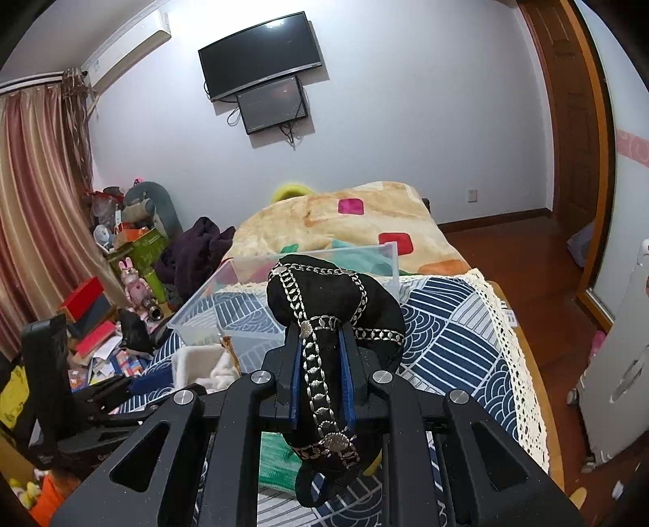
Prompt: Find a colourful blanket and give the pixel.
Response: (357, 219)

